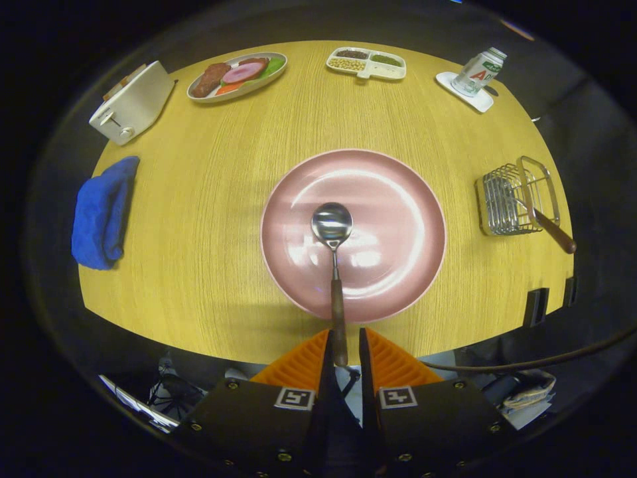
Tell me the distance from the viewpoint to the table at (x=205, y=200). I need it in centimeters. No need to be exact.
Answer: 24 centimeters
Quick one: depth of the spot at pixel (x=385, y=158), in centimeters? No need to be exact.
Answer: 22 centimeters
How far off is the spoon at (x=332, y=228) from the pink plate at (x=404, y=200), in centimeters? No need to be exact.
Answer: 10 centimeters
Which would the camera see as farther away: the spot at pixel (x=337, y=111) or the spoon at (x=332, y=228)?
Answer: the spot at pixel (x=337, y=111)
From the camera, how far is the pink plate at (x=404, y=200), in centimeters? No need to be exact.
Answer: 24 centimeters
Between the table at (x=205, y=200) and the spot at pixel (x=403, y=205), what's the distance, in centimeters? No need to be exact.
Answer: 25 centimeters
